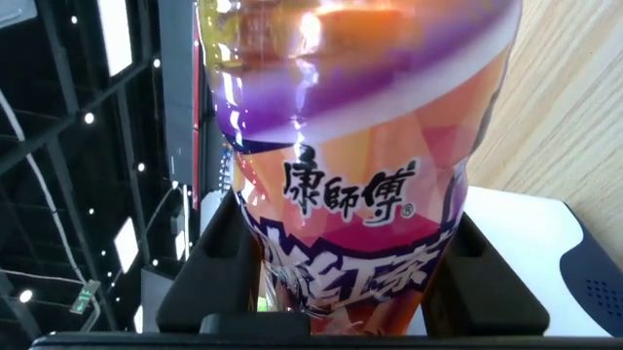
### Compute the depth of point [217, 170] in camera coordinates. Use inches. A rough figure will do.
around 99 inches

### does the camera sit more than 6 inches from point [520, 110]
yes

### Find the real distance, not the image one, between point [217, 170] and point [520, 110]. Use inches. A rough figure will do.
around 97 inches

